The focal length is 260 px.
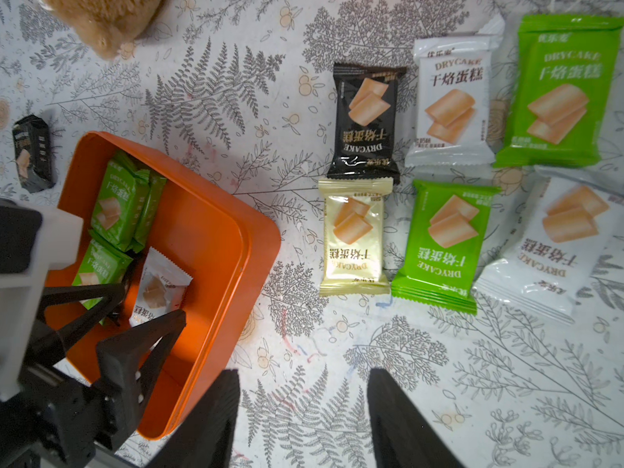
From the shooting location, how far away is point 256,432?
240 mm

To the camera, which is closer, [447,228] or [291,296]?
[447,228]

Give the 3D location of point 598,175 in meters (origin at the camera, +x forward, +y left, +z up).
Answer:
(0.169, -0.178, 0.034)

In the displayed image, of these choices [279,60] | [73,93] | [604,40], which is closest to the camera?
[604,40]

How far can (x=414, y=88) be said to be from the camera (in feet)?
0.647

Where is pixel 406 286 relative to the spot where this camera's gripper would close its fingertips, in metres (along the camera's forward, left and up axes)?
(0.096, -0.070, 0.016)

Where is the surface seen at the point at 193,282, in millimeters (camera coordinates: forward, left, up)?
(254, 118, -44)

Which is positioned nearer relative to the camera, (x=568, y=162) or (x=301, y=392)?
(x=568, y=162)

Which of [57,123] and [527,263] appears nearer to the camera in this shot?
[527,263]

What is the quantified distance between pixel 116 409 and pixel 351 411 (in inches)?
6.54

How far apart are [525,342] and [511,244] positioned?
6.5 cm

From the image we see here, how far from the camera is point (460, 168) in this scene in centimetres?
19.1

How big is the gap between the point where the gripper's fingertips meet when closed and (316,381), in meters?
0.144

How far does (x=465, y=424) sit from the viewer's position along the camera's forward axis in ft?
0.632

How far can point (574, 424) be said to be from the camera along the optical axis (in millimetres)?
175

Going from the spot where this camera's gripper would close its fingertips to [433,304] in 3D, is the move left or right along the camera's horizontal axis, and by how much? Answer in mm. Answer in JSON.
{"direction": "right", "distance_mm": 86}

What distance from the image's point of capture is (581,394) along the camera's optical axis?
17.4cm

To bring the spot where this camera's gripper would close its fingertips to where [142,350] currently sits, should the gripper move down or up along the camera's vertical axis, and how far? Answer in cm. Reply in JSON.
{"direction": "down", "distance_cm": 2.2}

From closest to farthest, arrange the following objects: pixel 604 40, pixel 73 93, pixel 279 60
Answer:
pixel 604 40 < pixel 279 60 < pixel 73 93

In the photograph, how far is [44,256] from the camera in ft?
0.426

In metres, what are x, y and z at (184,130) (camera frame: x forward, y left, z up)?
(0.256, 0.127, 0.095)

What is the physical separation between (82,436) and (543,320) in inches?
11.61

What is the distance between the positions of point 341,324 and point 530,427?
0.138 metres

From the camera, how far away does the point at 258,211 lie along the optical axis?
23.3cm

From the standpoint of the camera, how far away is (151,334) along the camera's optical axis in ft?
0.587

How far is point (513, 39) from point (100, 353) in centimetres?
32.3

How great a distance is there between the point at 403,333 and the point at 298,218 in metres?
0.118
